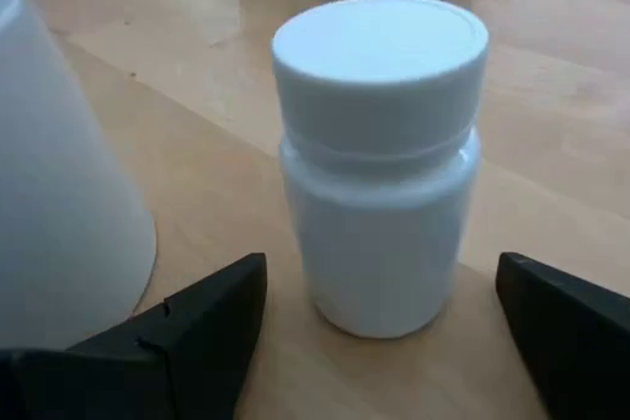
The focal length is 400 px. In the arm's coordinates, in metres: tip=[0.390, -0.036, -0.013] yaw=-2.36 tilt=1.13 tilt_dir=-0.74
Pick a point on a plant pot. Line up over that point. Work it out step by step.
Plant pot: pixel (33, 187)
Where the gripper would land: (380, 268)
Offset right in the picture ≈ -0.070 m
Offset up in the picture ≈ -0.005 m (measured in the arm's xy plane; from this camera angle, the point appears above the landing spot)
Picture right, in the arm's axes = (cos(yaw), sin(yaw)) = (cos(-2.36), sin(-2.36)) = (-0.710, -0.704)
Picture up, in the arm's axes = (-sin(yaw), cos(yaw)) = (0.704, -0.710)
Move = offset right × picture right + offset up × picture up = -0.070 × (-0.710, -0.704) + (-0.005) × (0.704, -0.710) = (0.046, 0.053) m
New position = tip + move = (0.390, -0.036) + (0.046, 0.053) = (0.436, 0.017) m
Distance to move = √(0.046² + 0.053²) = 0.070 m
Lined up before the move (within 0.02 m)? 0.070 ≥ 0.02, so no
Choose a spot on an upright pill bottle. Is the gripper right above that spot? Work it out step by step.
Upright pill bottle: pixel (378, 161)
Where the gripper would land: (380, 268)
Offset right in the picture ≈ 0.000 m
Offset up in the picture ≈ -0.017 m (measured in the arm's xy plane; from this camera angle, the point appears above the landing spot)
Picture right, in the arm's axes = (cos(yaw), sin(yaw)) = (cos(-2.36), sin(-2.36)) = (-0.710, -0.704)
Picture up, in the arm's axes = (-sin(yaw), cos(yaw)) = (0.704, -0.710)
Move = offset right × picture right + offset up × picture up = 0.000 × (-0.710, -0.704) + (-0.017) × (0.704, -0.710) = (-0.012, 0.012) m
New position = tip + move = (0.390, -0.036) + (-0.012, 0.012) = (0.378, -0.024) m
Distance to move = √((-0.012)² + 0.012²) = 0.017 m
Lined up (within 0.02 m)? 0.017 < 0.02, so yes
